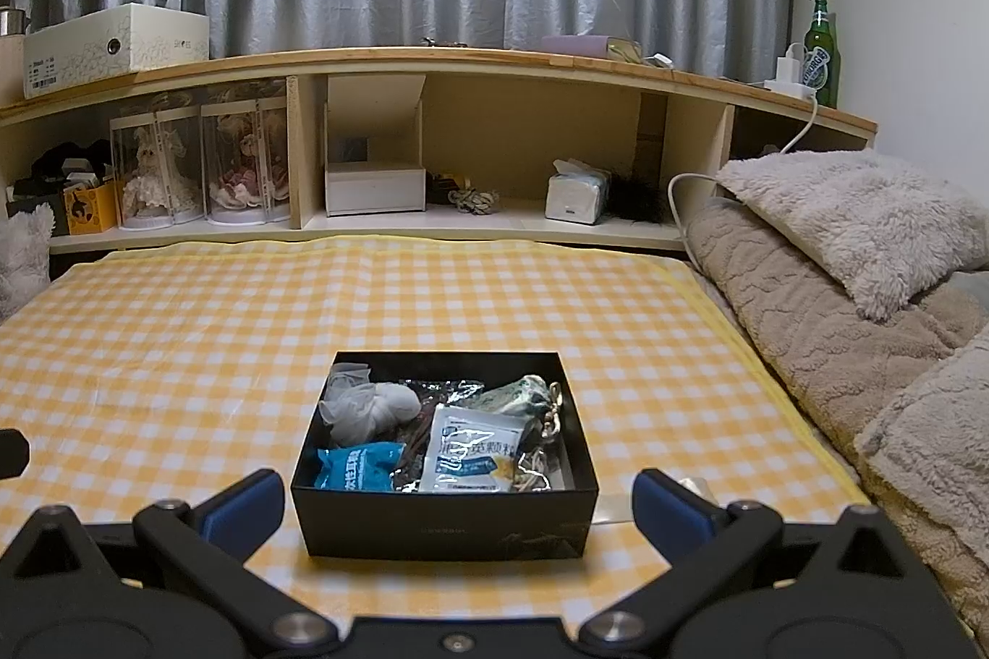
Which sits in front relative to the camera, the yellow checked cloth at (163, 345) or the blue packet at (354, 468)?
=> The blue packet
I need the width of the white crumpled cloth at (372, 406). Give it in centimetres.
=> 6.2 cm
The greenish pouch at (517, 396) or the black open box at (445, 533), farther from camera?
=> The greenish pouch
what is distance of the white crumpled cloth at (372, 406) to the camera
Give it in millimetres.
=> 414 mm
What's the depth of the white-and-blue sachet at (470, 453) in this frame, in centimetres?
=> 38.4 cm
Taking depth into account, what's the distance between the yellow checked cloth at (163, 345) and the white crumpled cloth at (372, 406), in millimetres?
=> 323 mm
